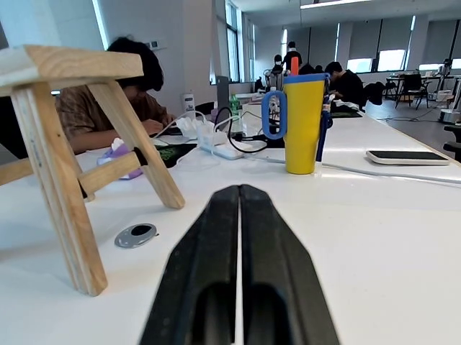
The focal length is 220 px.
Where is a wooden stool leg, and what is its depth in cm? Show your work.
Pixel: (52, 158)
Endpoints: (28, 86), (97, 294)
Size in the image = √((97 − 28)² + (294 − 86)²) = 219 px
Actual size ≈ 21.1 cm
Distance from the camera = focal length × actual size / size in the image = 220 × 21.1 / 219 = 21.2 cm
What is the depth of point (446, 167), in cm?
46.4
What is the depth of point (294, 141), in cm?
47.6
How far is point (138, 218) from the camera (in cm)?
37.9
